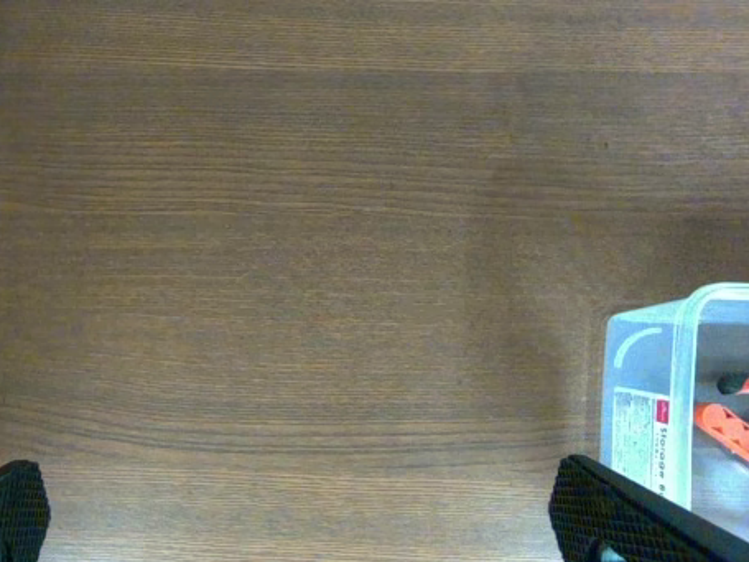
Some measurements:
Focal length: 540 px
<question>how much do we shift the wrist sideways to center the fingers on the container at (746, 328)
Measure in centimeters.</question>
<answer>Right: 29.7 cm</answer>
<question>Determine if the end effector, advanced 57 cm along its pointing direction, would still be short of the container at (746, 328).</question>
<answer>No</answer>
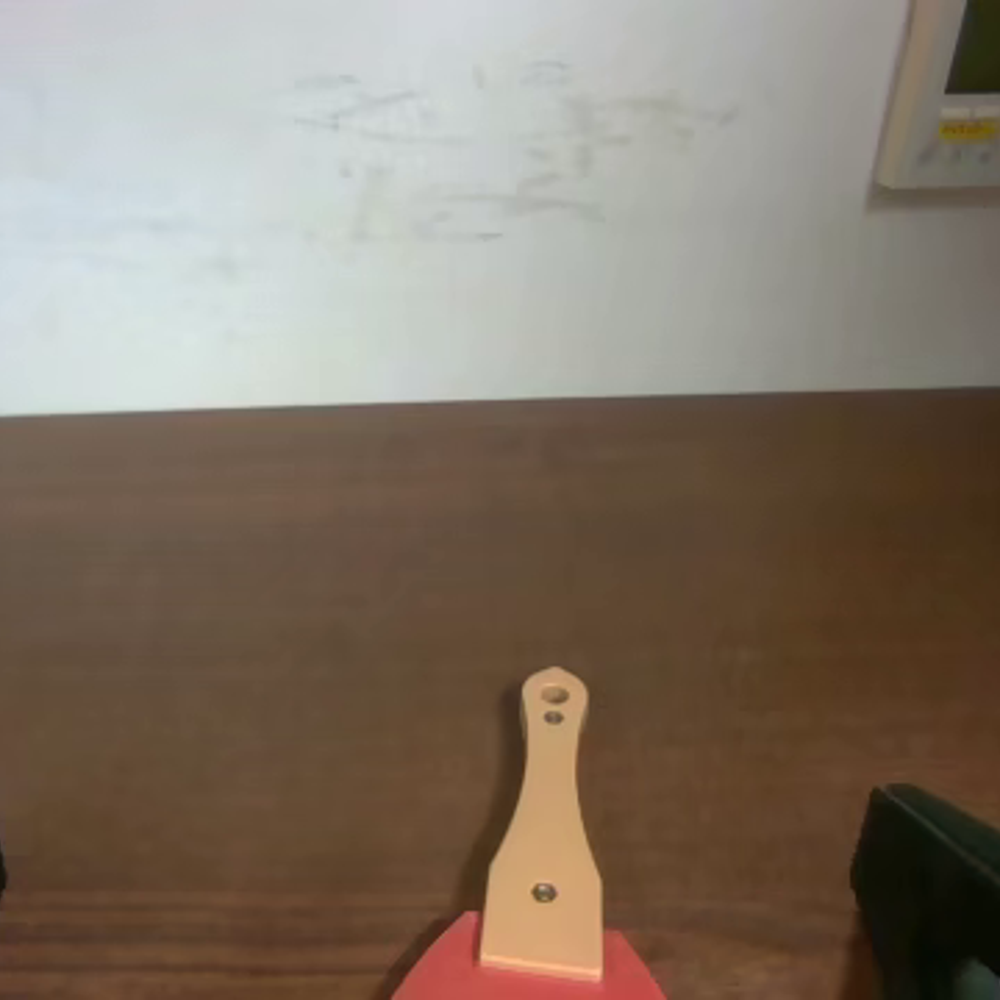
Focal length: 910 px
<question>how much do we shift the wrist sideways to center the fingers on the orange scraper at (529, 948)
Measure in centimeters.</question>
<answer>Right: 3.0 cm</answer>
<question>Determine if the end effector, advanced 6.8 cm along its pointing direction, would still be short of the orange scraper at (529, 948).</question>
<answer>Yes</answer>
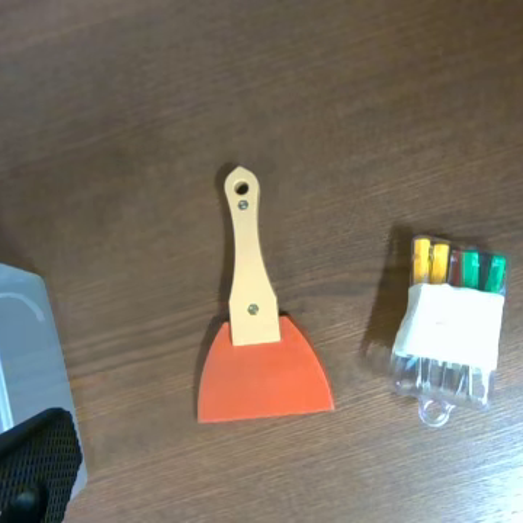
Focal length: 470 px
<question>how much do we shift the wrist sideways to center the fingers on the orange scraper at (265, 382)
Measure in centimeters.</question>
<answer>Left: 2.5 cm</answer>
<question>Determine if the end effector, advanced 9.5 cm along its pointing direction, would still be short of the orange scraper at (265, 382).</question>
<answer>Yes</answer>
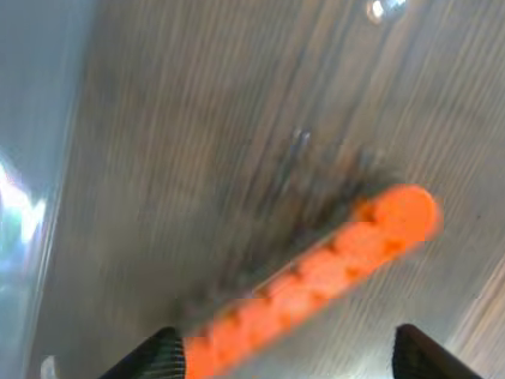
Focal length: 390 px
<question>how much do we shift the wrist sideways to center the fingers on the orange socket rail at (395, 221)
Measure in centimeters.</question>
<answer>Right: 3.3 cm</answer>
<question>Determine if the end effector, advanced 2.4 cm along its pointing direction, would still be short of the orange socket rail at (395, 221).</question>
<answer>Yes</answer>
